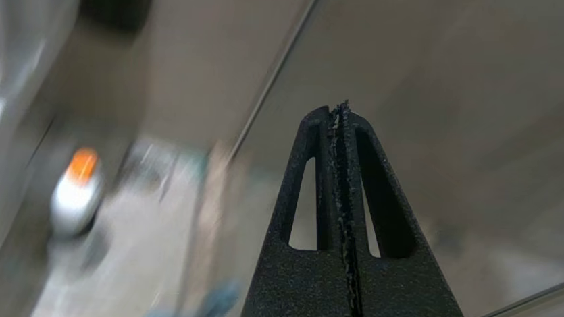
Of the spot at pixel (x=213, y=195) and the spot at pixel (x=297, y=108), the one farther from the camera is the spot at pixel (x=213, y=195).
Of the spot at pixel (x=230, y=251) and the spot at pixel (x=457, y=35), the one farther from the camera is the spot at pixel (x=230, y=251).
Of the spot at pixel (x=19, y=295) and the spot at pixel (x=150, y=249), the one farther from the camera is the spot at pixel (x=150, y=249).
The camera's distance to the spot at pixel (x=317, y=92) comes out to 709 millimeters.
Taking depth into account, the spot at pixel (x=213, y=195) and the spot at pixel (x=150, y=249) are 157 millimeters apart.
